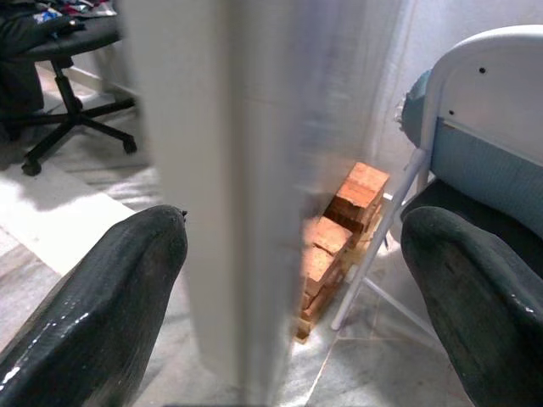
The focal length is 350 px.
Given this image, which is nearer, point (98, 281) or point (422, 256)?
point (98, 281)

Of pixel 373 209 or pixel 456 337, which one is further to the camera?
pixel 373 209

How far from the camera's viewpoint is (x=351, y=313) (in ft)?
2.955

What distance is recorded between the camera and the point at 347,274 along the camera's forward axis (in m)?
0.983

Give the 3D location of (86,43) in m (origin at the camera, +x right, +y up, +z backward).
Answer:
(-0.579, 0.510, -1.074)

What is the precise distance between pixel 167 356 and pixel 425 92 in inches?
30.03

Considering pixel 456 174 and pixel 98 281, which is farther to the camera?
pixel 456 174

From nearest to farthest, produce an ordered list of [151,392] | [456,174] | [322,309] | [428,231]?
1. [428,231]
2. [456,174]
3. [151,392]
4. [322,309]

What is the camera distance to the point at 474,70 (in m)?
0.424

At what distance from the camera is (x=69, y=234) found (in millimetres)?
1060

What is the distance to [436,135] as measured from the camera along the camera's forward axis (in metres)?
0.572

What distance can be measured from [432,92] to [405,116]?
4.22 inches

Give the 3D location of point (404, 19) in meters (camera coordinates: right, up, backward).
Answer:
(0.317, 0.445, -0.809)

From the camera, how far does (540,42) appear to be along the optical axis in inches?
13.70

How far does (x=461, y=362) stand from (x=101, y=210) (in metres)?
1.223

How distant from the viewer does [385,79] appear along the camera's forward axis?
90.1 centimetres

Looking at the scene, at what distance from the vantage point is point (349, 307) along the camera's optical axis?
0.819m

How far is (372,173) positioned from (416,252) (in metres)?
0.967

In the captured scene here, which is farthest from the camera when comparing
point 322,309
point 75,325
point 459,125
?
point 322,309

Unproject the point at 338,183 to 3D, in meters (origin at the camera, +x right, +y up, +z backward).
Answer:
(0.170, 0.056, -0.878)

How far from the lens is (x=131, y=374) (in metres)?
0.071

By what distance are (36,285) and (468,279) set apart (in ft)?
3.631

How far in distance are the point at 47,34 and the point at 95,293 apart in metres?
1.236
